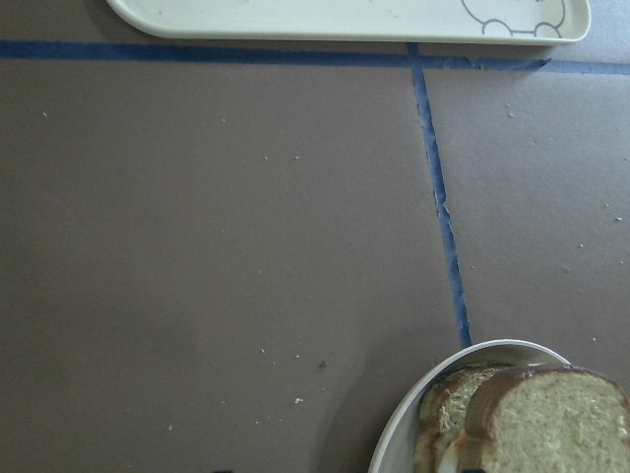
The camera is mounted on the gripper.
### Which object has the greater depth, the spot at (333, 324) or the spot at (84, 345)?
The spot at (333, 324), it's more distant.

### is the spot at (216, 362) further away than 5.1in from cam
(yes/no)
Yes.

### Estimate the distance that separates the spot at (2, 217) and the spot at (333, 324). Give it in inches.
Estimated: 7.2in.

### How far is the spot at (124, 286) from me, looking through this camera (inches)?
Approximately 9.3in.

